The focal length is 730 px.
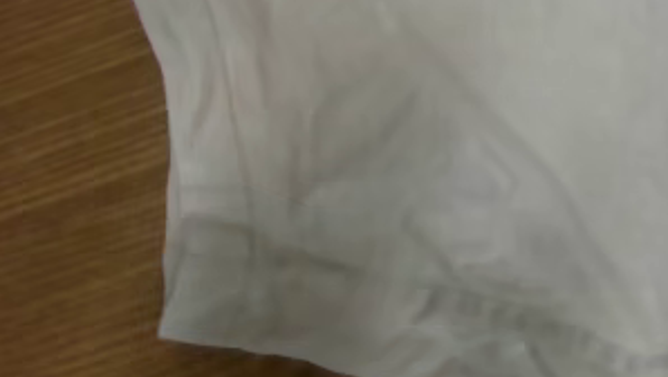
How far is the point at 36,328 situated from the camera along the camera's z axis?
30.8 centimetres

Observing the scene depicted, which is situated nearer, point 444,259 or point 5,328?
point 444,259

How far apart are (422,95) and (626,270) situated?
0.108 meters

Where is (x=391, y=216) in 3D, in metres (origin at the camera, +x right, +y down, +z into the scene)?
(0.024, 0.011, 0.290)

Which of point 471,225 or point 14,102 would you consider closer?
point 471,225

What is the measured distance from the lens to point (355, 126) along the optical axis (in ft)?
0.962

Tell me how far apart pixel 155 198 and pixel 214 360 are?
68 mm

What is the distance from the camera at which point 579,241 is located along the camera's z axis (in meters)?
0.280

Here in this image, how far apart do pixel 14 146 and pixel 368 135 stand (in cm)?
14.0

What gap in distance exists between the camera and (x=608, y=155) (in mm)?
279

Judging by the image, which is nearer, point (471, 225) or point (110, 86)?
point (471, 225)

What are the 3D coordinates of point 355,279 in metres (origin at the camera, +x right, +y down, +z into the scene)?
(0.009, 0.036, 0.292)

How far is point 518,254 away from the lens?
0.928 feet

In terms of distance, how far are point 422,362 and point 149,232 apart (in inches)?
4.72

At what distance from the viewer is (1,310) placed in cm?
31.0

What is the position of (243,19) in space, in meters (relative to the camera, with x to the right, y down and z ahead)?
(-0.034, -0.066, 0.301)

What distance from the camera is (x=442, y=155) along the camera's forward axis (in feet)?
0.945

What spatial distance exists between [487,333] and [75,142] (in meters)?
0.180

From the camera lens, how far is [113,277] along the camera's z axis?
0.305m

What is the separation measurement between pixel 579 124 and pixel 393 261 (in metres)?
0.092

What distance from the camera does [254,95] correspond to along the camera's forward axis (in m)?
0.299
